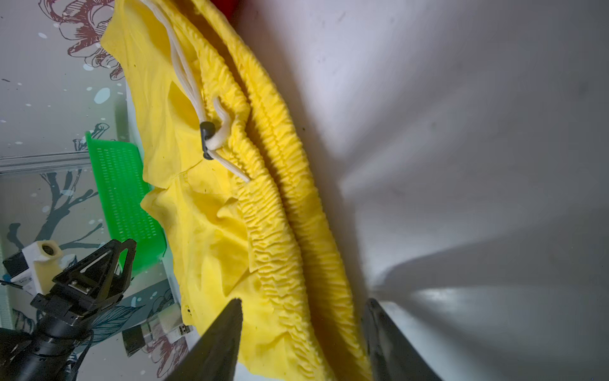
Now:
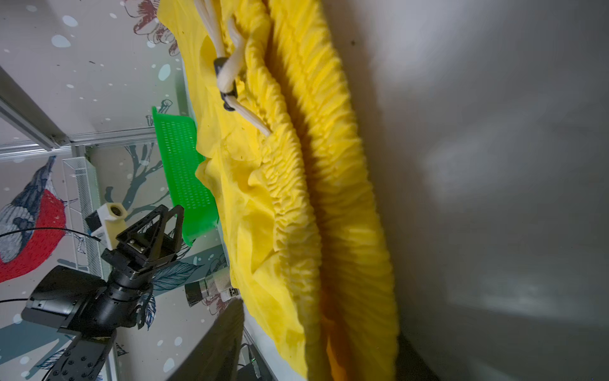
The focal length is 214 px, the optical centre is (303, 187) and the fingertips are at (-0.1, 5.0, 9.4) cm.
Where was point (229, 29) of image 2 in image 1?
[215, 104]
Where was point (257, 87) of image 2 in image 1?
[239, 148]
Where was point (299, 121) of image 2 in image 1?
[273, 173]
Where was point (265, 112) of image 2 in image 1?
[245, 165]
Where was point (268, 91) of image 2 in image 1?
[250, 153]
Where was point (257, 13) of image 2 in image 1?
[241, 102]
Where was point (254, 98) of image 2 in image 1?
[233, 153]
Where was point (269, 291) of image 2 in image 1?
[245, 307]
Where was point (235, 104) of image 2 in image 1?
[215, 155]
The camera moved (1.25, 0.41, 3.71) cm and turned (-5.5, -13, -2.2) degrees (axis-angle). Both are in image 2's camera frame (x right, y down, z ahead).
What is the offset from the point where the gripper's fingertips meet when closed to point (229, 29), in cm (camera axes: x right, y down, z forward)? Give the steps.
Same point in image 1: (215, 104)
Lens distortion: small
Corrected for the turn = (215, 104) rotated by (5.5, 13, 2.2) degrees = (269, 83)
Parallax in y = 83 − 29 = 54 px
Pixels from centre = 83 − 187 = -104 px
Depth = (focal length × move down − pixels from centre × move ahead) / parallax = (214 × 0.41 − (-104) × 3.71) / 54 = (87.74 − (-385.84)) / 54 = 473.58 / 54 = 8.8 cm
Right of the camera ≈ -3.0 cm
Down from the camera ≈ -6.1 cm
Offset = (right, down, depth) − fingertips = (-3.0, -6.1, 8.8) − (-0.1, 5.0, 9.4) = (-2.9, -11.1, -0.6) cm
Between the fingers? no
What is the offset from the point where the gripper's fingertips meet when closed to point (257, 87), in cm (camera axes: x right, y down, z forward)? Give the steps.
Same point in image 1: (239, 148)
Lens distortion: small
Corrected for the turn = (239, 148) rotated by (5.5, 13, 2.2) degrees = (290, 127)
Parallax in y = 127 − 87 = 40 px
Pixels from centre = 127 − 187 = -60 px
Depth = (focal length × move down − pixels from centre × move ahead) / parallax = (214 × 0.41 − (-60) × 3.71) / 40 = (87.74 − (-222.6)) / 40 = 310.34 / 40 = 7.8 cm
Right of the camera ≈ -1.7 cm
Down from the camera ≈ -3.4 cm
Offset = (right, down, depth) − fingertips = (-1.7, -3.4, 7.8) − (-0.1, 5.0, 9.4) = (-1.6, -8.4, -1.6) cm
Between the fingers? no
